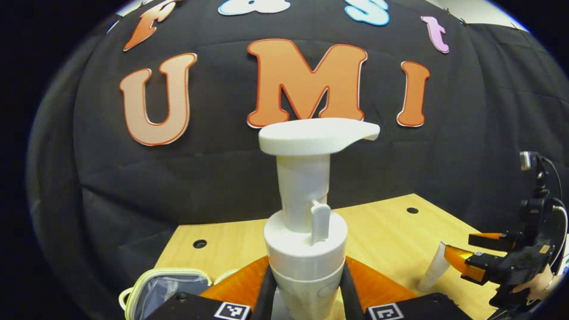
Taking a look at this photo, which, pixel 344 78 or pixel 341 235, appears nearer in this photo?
pixel 341 235

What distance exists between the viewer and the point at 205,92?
1.621 feet

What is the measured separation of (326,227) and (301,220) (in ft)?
0.04

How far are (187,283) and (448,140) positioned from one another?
3.562ft

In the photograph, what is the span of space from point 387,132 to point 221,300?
67.4cm

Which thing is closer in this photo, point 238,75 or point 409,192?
point 238,75

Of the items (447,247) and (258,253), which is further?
(258,253)

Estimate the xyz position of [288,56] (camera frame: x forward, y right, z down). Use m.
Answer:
(0.476, 0.001, -0.340)

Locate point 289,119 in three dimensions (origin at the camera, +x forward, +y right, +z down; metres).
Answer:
(0.555, 0.012, -0.137)

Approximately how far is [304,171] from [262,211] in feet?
2.14

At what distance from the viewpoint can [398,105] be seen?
1.785ft

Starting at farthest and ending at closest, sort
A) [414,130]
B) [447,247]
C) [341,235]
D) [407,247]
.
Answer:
[414,130]
[407,247]
[447,247]
[341,235]

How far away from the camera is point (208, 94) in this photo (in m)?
0.50

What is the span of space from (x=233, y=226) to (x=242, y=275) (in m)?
0.63

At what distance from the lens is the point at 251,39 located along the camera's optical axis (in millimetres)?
447

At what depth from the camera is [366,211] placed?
0.69m

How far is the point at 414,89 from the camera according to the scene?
524mm

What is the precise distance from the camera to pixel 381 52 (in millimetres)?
477

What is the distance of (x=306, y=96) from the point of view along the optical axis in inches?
20.85

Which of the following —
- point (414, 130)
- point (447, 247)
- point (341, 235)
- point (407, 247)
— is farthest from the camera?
point (414, 130)

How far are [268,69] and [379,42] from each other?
1.266 feet

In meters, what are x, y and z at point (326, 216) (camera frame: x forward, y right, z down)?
(0.083, 0.019, 0.029)

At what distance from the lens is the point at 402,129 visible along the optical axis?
585mm
